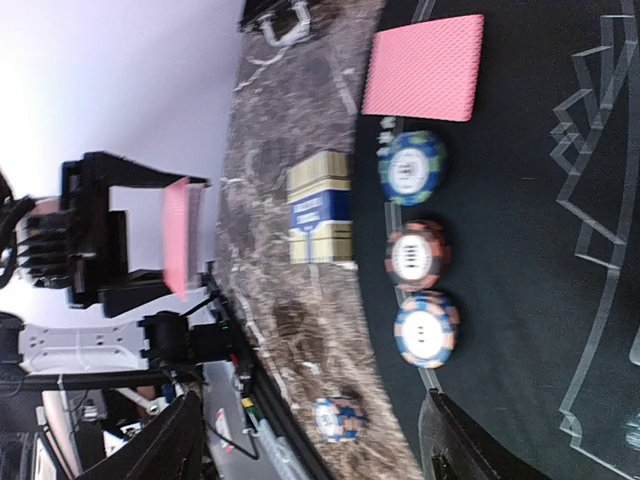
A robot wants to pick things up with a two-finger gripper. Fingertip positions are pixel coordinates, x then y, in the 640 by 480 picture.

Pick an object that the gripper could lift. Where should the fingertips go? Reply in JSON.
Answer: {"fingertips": [[394, 283], [463, 273]]}

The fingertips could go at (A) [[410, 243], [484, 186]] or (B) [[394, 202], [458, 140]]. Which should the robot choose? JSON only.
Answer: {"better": "B", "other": "slips"}

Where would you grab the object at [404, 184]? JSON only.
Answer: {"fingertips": [[386, 207], [463, 123]]}

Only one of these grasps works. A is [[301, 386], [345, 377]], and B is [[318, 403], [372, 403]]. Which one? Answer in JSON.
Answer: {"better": "B", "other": "misses"}

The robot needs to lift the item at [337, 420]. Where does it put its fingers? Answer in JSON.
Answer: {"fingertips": [[334, 382], [356, 450]]}

